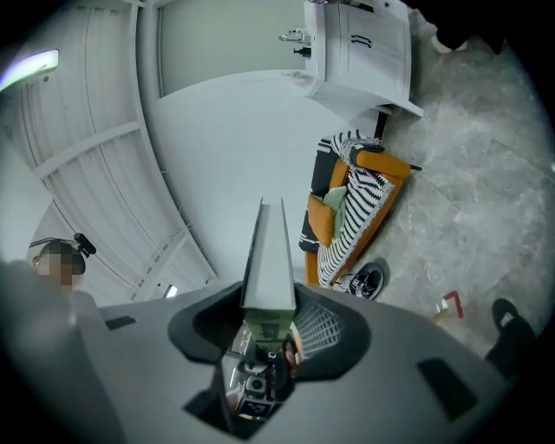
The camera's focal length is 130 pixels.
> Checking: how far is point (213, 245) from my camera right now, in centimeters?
249 cm
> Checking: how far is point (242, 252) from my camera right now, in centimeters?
250 cm
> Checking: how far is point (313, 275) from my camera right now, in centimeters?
170 cm
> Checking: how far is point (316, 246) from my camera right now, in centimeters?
189 cm
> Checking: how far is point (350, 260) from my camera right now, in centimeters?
116 cm
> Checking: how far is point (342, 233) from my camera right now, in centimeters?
108 cm
